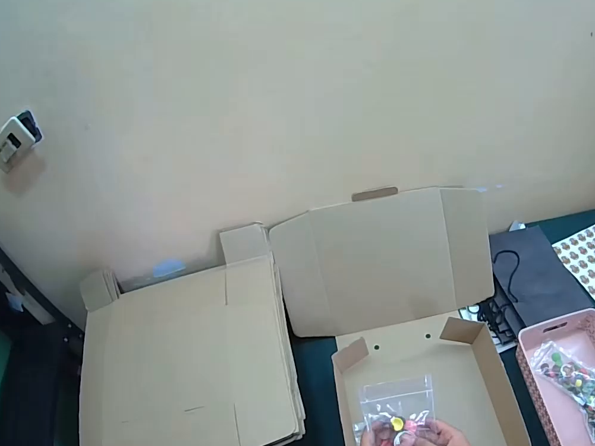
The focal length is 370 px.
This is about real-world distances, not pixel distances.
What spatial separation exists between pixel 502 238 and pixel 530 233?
93 millimetres

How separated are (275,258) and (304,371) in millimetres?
260

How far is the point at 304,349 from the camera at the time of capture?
805 mm

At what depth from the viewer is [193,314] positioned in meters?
0.698

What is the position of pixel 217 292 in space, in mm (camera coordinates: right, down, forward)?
(-166, 136, 725)

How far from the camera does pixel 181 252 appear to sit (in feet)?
2.713

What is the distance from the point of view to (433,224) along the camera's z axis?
0.782m

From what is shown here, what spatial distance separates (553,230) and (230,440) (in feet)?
3.181

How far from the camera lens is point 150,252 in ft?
2.716

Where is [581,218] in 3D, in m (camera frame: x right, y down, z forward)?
(0.857, -0.041, 0.869)

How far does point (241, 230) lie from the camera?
78.8cm

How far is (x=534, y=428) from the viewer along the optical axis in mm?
526

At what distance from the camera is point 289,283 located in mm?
809

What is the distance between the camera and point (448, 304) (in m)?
0.783

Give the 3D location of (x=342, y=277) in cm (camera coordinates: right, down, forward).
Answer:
(9.9, 12.2, 79.9)

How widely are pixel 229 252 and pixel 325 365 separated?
1.076 feet
